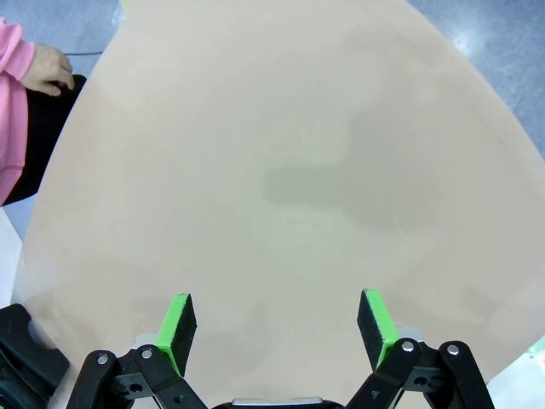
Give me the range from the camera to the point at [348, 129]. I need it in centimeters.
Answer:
24.7 centimeters.
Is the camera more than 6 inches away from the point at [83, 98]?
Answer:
Yes.
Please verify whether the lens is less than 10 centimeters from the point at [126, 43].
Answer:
No.
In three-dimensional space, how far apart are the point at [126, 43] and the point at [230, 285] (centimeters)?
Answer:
28.6 centimeters.
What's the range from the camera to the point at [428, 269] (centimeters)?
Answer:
25.7 centimeters.
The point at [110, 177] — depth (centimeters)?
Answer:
31.5 centimeters.
